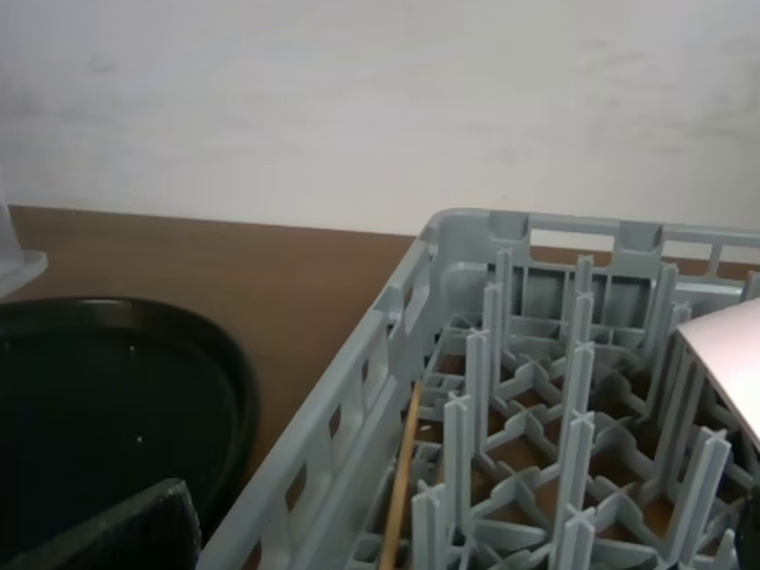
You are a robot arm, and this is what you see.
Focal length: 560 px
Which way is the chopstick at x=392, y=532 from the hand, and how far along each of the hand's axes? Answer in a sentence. Relative to the jaws and in their own frame, the chopstick at x=392, y=532 is 3cm to the left, 14cm down and 13cm forward.
